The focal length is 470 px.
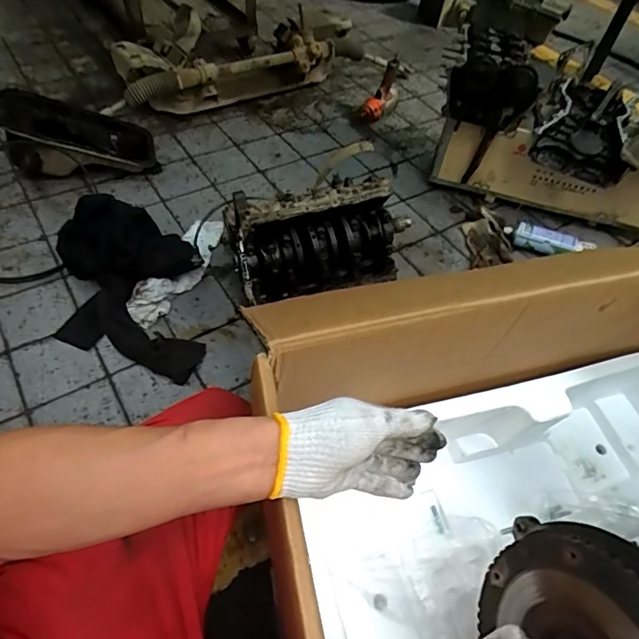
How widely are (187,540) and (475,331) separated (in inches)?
16.46

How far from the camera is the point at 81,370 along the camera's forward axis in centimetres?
94.6

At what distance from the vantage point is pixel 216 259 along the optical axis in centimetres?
117.8

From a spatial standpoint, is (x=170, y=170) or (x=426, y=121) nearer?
(x=170, y=170)

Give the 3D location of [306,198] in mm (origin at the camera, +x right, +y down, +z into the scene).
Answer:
(-28, -247, 954)

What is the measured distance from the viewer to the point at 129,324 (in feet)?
3.333

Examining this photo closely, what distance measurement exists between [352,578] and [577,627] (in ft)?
0.889

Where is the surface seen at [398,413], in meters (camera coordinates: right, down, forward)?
(0.069, 0.082, 0.418)

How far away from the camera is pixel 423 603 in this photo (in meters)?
0.689

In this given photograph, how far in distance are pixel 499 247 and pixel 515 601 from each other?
94.2cm

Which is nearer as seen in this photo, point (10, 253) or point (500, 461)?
point (500, 461)

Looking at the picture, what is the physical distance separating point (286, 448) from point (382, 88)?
1.484m

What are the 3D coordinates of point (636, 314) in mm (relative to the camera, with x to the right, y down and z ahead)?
(461, -7, 703)

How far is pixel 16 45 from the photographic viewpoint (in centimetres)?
179.2

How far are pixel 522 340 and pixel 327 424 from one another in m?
0.393

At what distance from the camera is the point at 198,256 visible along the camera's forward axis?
105.2 centimetres

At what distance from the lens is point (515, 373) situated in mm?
767

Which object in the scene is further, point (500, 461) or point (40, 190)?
point (40, 190)

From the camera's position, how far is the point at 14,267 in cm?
107.3

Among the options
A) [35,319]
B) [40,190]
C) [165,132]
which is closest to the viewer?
[35,319]

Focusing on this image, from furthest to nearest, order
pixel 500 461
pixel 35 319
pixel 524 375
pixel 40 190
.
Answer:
1. pixel 40 190
2. pixel 35 319
3. pixel 500 461
4. pixel 524 375

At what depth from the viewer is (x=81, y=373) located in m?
0.943

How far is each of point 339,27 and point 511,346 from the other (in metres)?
1.439
